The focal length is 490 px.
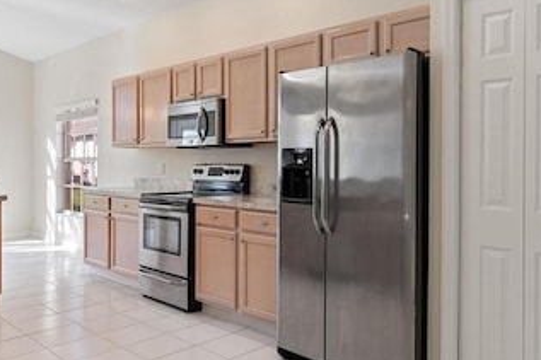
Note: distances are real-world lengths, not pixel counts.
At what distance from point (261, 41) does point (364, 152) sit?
1888 millimetres

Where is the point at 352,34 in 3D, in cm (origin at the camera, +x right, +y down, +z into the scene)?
(56, -99, 327)

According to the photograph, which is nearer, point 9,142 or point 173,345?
point 173,345

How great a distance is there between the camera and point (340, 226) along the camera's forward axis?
2.74 m

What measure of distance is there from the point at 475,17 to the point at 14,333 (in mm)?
3645

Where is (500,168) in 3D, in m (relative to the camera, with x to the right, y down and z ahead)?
(1.13, -0.06, 2.36)

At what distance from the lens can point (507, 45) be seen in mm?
2308

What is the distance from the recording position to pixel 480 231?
7.97 ft

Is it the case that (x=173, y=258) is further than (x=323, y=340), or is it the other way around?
(x=173, y=258)

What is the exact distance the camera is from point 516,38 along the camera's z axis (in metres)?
2.28

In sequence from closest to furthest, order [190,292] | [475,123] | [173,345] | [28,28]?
[475,123]
[173,345]
[190,292]
[28,28]

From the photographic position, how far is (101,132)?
6.32 m

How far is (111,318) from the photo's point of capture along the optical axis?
13.0 feet

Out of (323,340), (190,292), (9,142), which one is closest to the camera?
(323,340)

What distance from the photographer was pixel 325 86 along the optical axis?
2.81 m

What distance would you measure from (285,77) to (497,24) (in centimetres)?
124

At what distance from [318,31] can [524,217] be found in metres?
1.95

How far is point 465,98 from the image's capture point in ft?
8.03

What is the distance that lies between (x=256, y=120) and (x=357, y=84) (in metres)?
1.41

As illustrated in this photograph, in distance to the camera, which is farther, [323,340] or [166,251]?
[166,251]

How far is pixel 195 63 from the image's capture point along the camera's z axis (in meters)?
4.52

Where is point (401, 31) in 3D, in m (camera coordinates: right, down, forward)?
(0.82, -0.93, 2.99)

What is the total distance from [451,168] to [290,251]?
1085 mm
